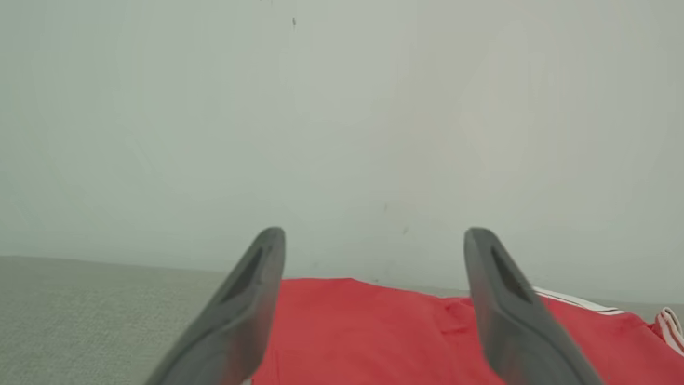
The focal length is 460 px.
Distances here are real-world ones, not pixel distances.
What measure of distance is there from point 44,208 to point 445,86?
0.513m

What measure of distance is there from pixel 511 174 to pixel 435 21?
22.6 cm

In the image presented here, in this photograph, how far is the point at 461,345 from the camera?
360 millimetres

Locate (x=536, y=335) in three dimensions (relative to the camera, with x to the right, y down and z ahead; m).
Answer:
(0.033, 0.024, 0.074)

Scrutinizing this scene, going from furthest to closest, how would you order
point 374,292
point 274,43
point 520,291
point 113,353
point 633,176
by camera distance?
point 633,176
point 274,43
point 374,292
point 113,353
point 520,291

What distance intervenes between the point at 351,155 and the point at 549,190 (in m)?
0.284

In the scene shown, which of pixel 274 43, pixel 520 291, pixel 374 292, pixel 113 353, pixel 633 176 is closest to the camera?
pixel 520 291

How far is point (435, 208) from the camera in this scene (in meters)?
0.606

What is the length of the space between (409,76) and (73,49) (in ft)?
1.245

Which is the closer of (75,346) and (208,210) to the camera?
(75,346)

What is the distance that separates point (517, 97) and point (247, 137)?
0.344 m

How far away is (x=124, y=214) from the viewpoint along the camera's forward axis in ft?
1.868

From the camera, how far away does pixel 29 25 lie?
19.53 inches

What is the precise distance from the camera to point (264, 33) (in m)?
0.517

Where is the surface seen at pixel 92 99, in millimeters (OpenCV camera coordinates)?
(-284, -105, 525)

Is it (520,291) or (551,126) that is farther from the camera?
(551,126)

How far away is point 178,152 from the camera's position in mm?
551

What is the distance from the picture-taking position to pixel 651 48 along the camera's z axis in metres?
0.562

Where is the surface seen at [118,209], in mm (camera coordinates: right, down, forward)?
(-275, 22, 566)

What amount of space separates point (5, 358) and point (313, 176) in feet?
1.174

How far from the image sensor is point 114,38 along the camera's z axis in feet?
1.663

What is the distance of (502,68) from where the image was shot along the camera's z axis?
55.2cm

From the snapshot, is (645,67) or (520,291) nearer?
(520,291)
